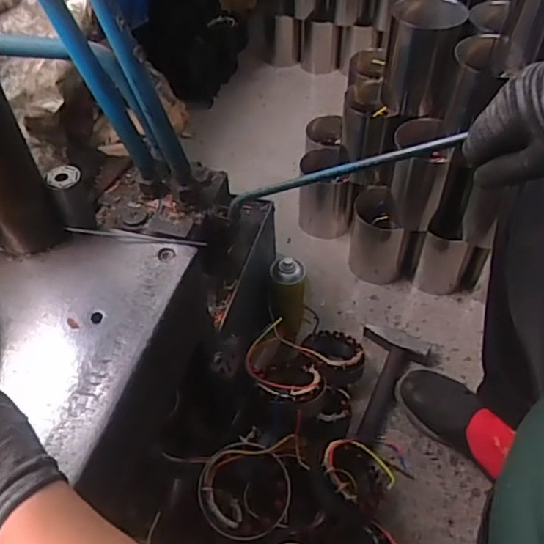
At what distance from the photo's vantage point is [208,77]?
5.316 ft

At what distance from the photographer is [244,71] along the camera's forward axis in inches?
65.66

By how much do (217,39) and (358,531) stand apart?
4.470 feet

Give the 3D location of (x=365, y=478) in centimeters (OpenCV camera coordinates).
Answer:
(13.8, 30.4, 80.7)

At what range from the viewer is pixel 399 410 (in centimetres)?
94.7

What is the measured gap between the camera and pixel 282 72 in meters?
1.682

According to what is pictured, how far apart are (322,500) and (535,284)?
1.346 feet

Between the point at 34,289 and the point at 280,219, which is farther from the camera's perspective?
the point at 280,219

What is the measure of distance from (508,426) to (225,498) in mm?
413

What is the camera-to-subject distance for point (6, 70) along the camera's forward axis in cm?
79.1

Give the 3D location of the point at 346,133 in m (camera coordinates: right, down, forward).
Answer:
(0.156, -0.289, 1.147)

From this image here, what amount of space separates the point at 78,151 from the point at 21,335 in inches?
16.28

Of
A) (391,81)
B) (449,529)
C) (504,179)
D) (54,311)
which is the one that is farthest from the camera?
(391,81)

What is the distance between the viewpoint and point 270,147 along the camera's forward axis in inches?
57.36

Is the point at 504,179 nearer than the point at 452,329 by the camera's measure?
Yes

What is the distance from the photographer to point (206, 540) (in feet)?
2.554

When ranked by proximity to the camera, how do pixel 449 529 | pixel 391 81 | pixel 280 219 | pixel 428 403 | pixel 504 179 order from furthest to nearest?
pixel 280 219
pixel 391 81
pixel 428 403
pixel 449 529
pixel 504 179

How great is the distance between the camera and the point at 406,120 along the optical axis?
0.961 metres

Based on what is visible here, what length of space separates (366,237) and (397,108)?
0.845ft

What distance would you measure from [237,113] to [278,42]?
289 millimetres

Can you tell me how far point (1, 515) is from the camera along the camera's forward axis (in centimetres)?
32.7

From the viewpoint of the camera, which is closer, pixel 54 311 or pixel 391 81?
pixel 54 311

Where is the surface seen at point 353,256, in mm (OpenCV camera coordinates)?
(167, -31, 1132)
